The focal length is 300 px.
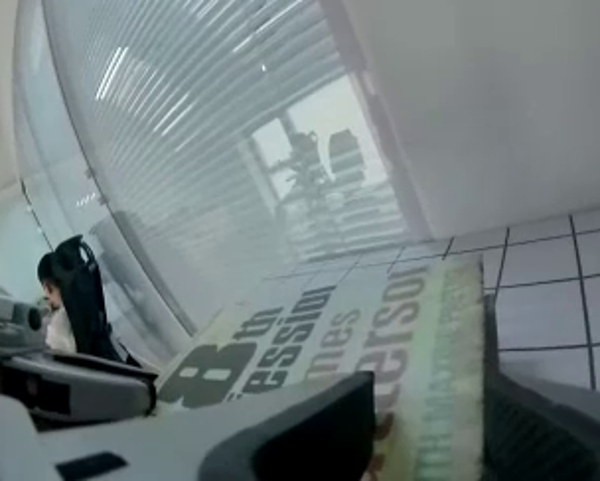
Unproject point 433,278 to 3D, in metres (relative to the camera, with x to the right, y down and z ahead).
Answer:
(0.063, 0.019, 0.134)

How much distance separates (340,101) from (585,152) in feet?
0.94

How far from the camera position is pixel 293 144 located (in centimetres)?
44.0

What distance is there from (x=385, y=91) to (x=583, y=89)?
19.6 cm

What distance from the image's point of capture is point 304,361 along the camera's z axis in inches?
5.58

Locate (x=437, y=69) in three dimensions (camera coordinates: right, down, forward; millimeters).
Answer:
(119, -167, 240)

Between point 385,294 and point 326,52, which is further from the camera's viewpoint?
point 326,52

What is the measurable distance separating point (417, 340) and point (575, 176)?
0.799ft

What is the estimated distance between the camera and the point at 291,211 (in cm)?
51.0

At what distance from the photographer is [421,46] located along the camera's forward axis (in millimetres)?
240

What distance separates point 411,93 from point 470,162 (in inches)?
3.73

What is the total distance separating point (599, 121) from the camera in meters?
0.16

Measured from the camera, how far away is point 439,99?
9.95 inches

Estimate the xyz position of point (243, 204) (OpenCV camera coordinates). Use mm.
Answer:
(-105, -66, 583)

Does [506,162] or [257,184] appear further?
[257,184]

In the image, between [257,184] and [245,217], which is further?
[245,217]

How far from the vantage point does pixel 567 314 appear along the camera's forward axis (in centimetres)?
13.3

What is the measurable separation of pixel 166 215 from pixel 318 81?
0.60m

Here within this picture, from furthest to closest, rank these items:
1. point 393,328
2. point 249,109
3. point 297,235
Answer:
point 297,235 > point 249,109 > point 393,328

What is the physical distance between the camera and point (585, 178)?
7.37 inches

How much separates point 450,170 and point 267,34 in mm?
309

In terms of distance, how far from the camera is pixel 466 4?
0.19 m

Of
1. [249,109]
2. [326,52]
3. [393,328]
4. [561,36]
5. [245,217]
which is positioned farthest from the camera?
[245,217]
